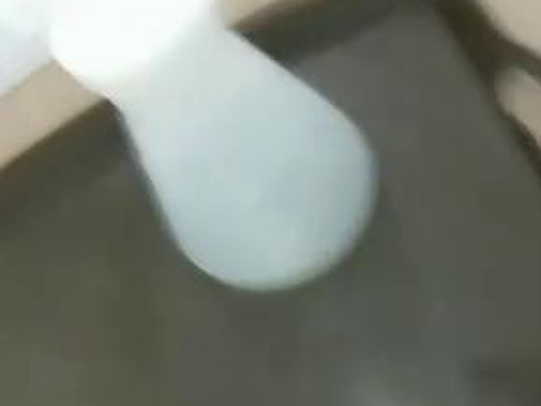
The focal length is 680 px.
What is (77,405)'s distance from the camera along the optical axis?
357mm

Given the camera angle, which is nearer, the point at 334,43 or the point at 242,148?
the point at 242,148

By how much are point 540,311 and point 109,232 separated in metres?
0.238

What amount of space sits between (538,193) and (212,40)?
18.8 centimetres

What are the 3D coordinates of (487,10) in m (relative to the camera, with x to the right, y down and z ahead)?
(0.110, -0.105, 0.340)

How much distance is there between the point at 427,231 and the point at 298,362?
9.0cm

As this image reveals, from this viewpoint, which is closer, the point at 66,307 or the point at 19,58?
the point at 66,307

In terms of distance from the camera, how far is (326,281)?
1.097ft

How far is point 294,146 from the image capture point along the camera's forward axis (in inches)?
10.88

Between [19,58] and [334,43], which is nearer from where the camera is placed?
[334,43]

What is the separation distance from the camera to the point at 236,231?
0.290m

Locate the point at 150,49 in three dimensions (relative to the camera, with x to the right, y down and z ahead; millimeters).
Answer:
(-36, -45, 196)

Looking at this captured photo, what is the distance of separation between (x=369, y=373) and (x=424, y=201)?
0.293 ft

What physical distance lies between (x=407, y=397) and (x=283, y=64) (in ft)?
0.653

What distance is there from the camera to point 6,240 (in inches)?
16.19

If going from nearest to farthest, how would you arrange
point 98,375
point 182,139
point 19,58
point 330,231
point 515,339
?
point 182,139 → point 515,339 → point 330,231 → point 98,375 → point 19,58

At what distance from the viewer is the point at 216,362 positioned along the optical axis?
339mm

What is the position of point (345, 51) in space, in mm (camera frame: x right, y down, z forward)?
(40, -86, 379)

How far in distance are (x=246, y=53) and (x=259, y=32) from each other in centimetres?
15.6

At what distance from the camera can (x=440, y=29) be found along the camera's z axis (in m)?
0.366

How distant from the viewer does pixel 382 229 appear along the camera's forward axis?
335 millimetres

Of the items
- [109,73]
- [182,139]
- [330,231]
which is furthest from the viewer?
[330,231]

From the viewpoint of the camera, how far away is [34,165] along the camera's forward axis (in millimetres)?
402
